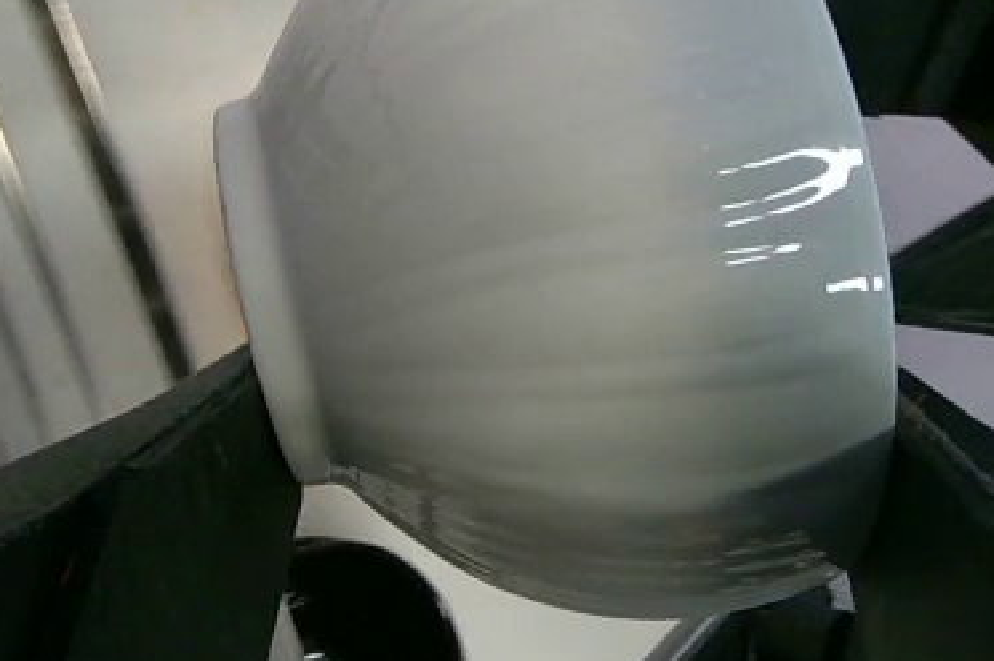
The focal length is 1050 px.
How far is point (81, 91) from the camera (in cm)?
37.6
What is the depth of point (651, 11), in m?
0.106
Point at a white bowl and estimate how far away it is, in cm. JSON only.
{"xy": [571, 281], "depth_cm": 10.6}
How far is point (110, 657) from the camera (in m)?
0.085
